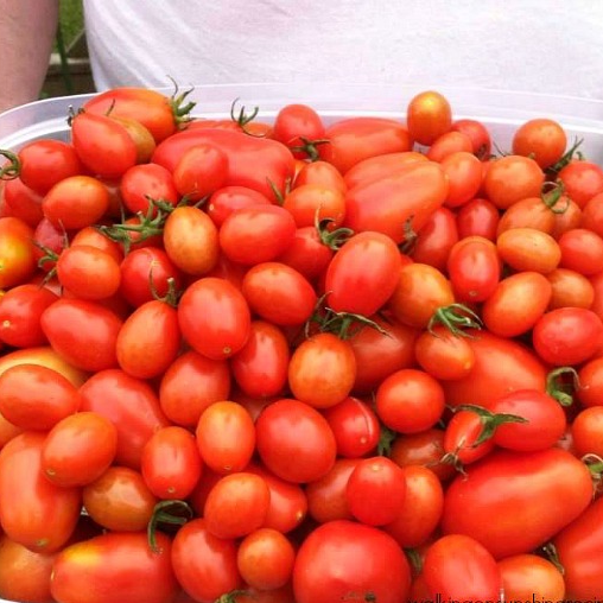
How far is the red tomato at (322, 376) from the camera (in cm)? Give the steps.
Edges: (322, 333), (322, 409)
Physical span ≈ 3.1 cm
Span in pixels = 409 − 333 = 76 px
Focal length ≈ 760 px
Distance = focal length × physical span / span in pixels = 760 × 3.1 / 76 = 31.0 cm
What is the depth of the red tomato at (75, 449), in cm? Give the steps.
Edges: (42, 448), (117, 448)
Physical span ≈ 2.8 cm
Span in pixels = 117 − 42 = 75 px
Distance = focal length × physical span / span in pixels = 760 × 2.8 / 75 = 28.4 cm
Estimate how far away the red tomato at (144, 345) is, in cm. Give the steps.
Edges: (150, 301), (150, 379)
Physical span ≈ 3.2 cm
Span in pixels = 379 − 301 = 78 px
Distance = focal length × physical span / span in pixels = 760 × 3.2 / 78 = 31.2 cm
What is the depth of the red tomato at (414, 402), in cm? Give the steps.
Edges: (374, 401), (445, 401)
Physical span ≈ 2.9 cm
Span in pixels = 445 − 374 = 71 px
Distance = focal length × physical span / span in pixels = 760 × 2.9 / 71 = 31.0 cm
